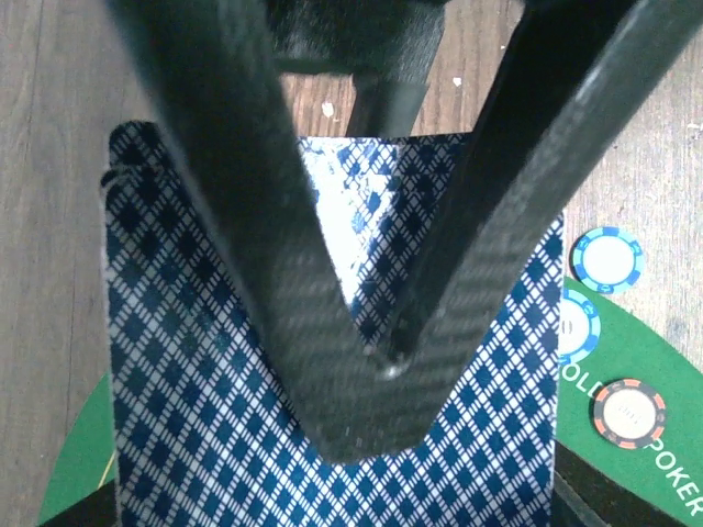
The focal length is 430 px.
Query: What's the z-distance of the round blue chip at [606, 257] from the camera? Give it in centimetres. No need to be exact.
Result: 26 cm
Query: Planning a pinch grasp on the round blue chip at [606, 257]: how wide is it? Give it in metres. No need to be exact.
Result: 0.04 m
